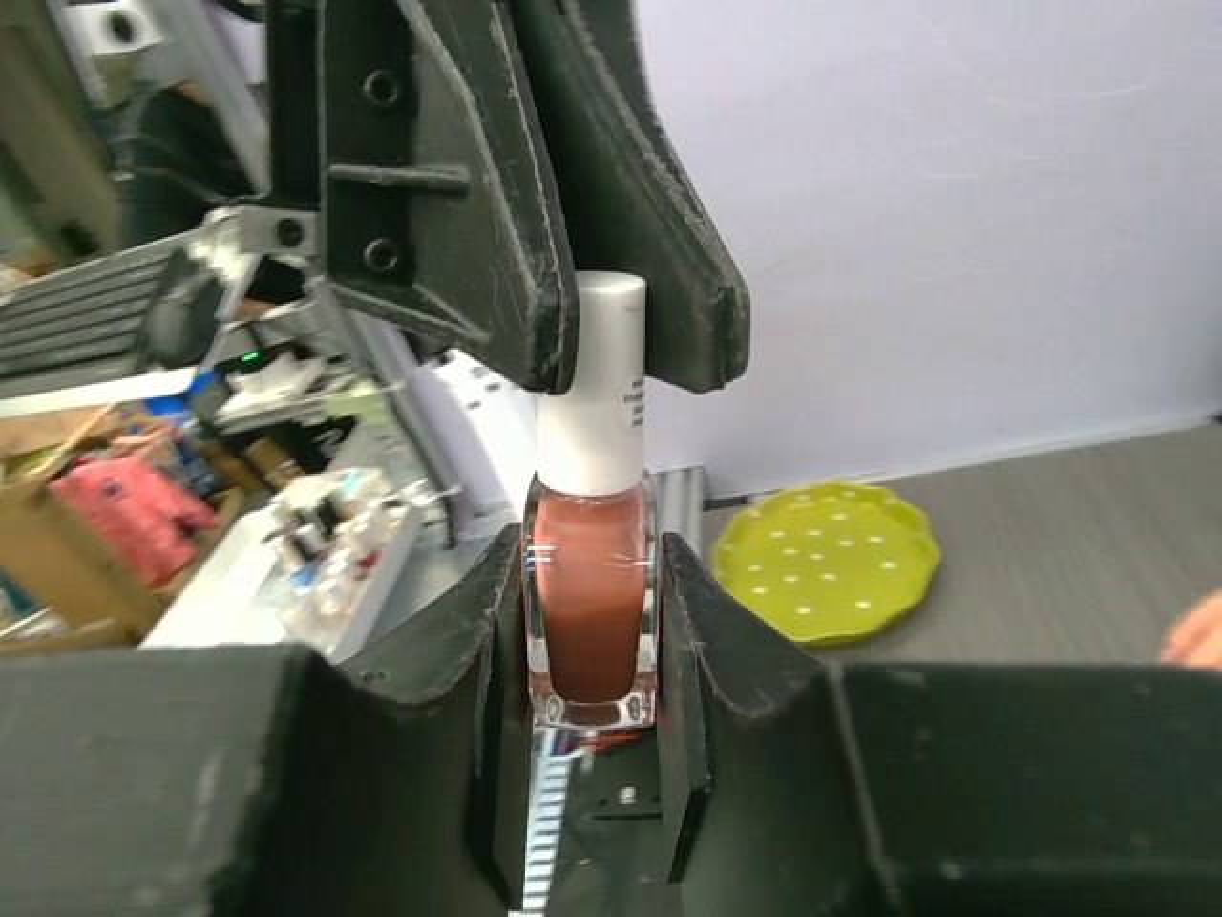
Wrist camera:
Teleop here, how wide is the polish bottle at pixel (x=592, y=621) so I can set the jaws (m)?

0.018 m

Estimate how far from the lens the polish bottle at pixel (x=592, y=621) is. [m]

0.106 m

